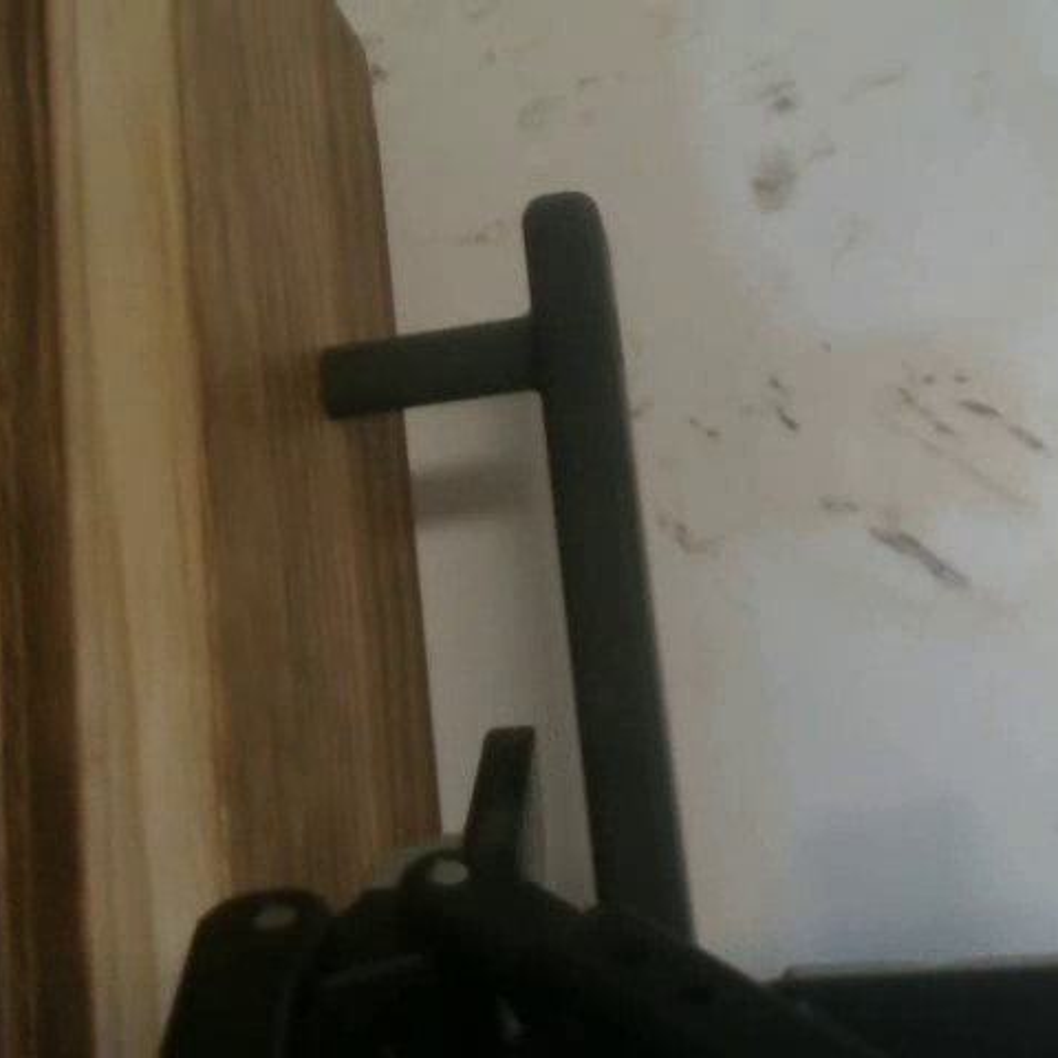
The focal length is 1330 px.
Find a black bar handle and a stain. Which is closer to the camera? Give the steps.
Black bar handle: pixel (563, 353), depth ≈ 24.2 cm
Stain: pixel (772, 177), depth ≈ 30.6 cm
Compare the depths: 24.2 < 30.6
Answer: black bar handle
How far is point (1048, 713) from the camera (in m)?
0.277
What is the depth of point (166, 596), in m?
0.185
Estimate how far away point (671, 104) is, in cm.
31.3
